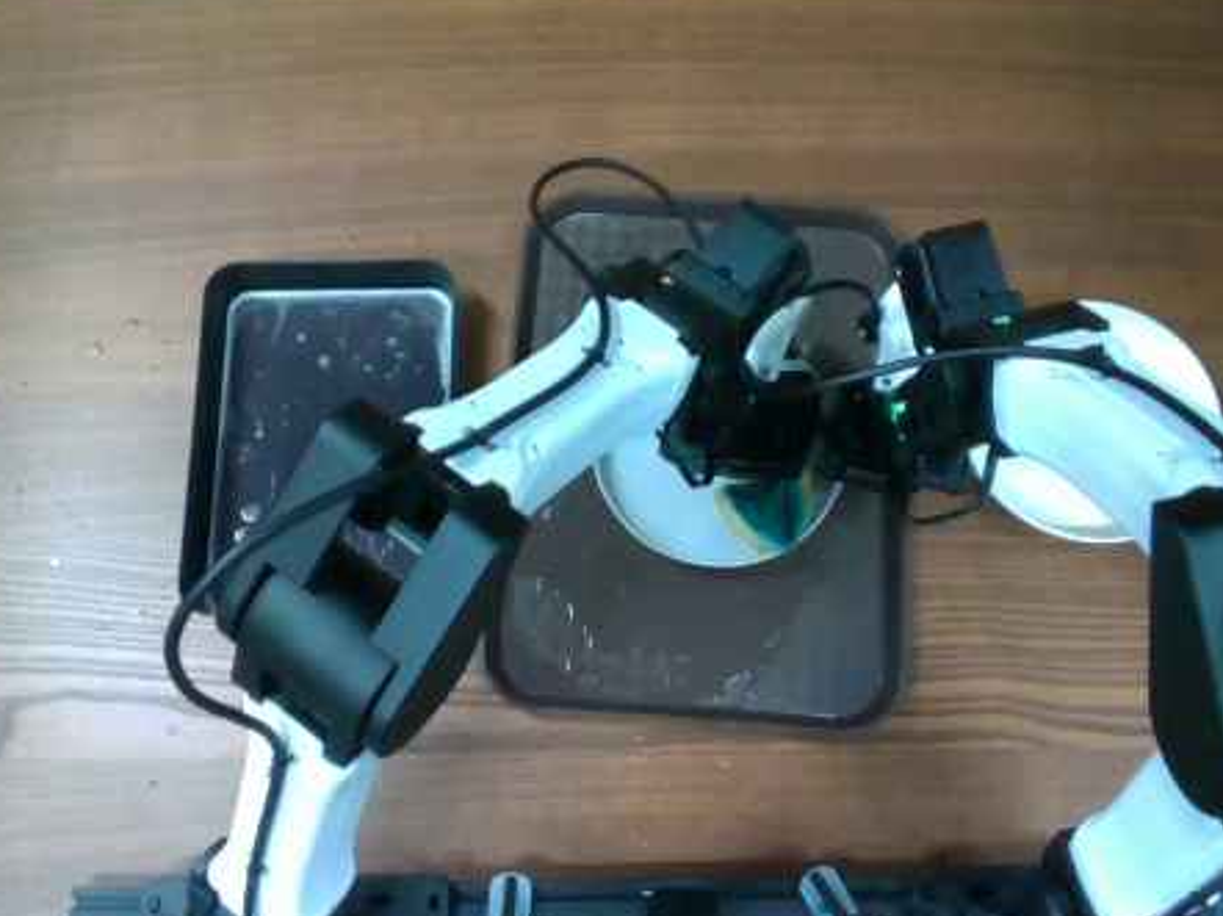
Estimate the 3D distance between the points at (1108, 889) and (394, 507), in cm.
42.3
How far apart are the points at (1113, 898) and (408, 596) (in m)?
0.413
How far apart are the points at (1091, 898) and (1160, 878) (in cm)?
7.7
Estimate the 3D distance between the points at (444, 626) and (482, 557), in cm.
3.2
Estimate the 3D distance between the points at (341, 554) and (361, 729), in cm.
7.4
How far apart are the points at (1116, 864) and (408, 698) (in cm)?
38.6
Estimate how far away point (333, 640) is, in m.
0.508
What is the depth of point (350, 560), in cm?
53.5
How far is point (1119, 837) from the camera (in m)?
0.638
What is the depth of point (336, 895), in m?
0.682
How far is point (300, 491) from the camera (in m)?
0.504
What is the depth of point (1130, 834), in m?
0.622
